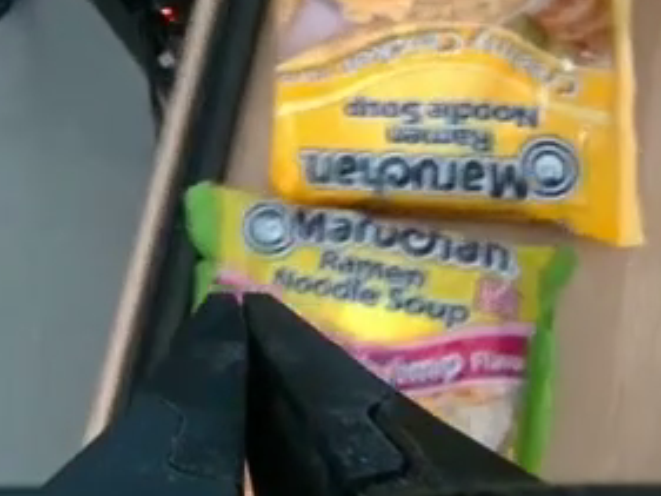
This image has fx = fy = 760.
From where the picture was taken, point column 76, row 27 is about 124.1 cm away.
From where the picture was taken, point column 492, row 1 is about 29.5 cm away.
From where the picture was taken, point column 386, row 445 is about 6.7 cm away.
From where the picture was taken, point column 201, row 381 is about 7.7 cm away.
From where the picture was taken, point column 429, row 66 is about 29.4 cm away.
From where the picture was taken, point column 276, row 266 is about 28.1 cm away.
